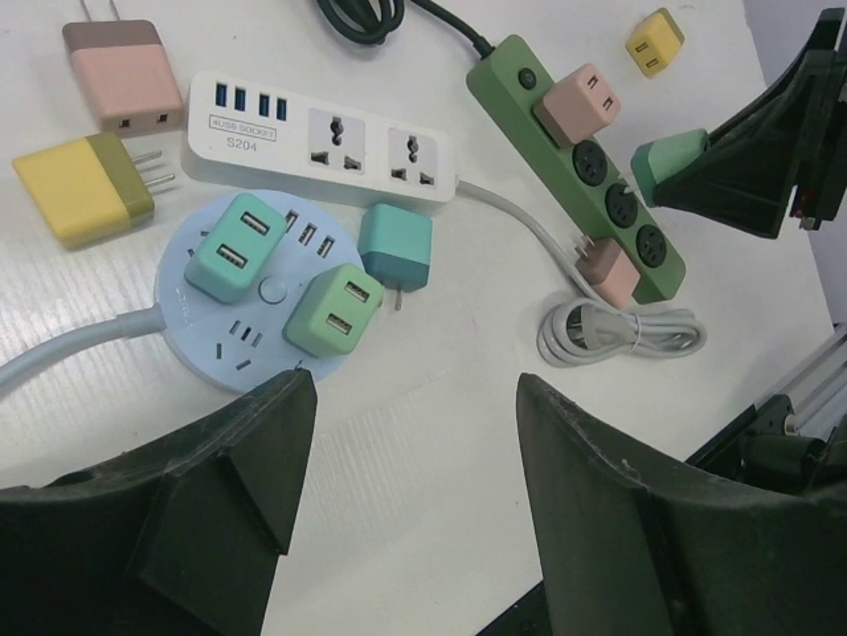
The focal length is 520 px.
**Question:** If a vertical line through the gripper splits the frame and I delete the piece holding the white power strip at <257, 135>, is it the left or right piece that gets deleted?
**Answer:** Left

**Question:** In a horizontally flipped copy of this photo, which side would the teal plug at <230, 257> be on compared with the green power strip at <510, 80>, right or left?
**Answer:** Right

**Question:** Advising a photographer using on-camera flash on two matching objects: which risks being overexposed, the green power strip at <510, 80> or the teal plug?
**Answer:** The teal plug

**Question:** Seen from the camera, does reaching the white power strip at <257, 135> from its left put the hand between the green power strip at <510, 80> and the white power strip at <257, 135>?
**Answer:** No

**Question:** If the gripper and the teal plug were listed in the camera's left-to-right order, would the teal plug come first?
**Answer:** Yes

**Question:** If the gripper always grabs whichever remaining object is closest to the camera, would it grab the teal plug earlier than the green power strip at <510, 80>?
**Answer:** Yes

